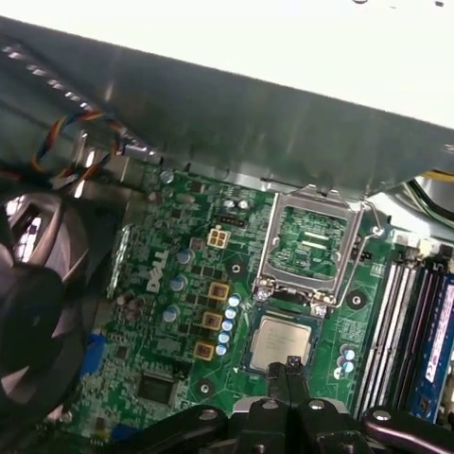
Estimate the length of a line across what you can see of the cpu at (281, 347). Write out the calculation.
Actual span ≈ 3.4 cm
Opposite edges: (253, 340), (308, 354)
Span in the image = √((308 − 253)² + (354 − 340)²) = 57 px
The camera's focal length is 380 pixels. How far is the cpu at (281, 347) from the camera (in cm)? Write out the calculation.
Distance from the camera = focal length × actual span ÷ span in the image = 380 × 3.4 ÷ 57 = 22.7 cm
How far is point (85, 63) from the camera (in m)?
0.108
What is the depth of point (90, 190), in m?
0.200
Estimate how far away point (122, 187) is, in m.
0.201
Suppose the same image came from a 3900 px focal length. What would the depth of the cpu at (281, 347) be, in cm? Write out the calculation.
Distance from the camera = focal length × actual span ÷ span in the image = 3900 × 3.4 ÷ 57 = 232.6 cm
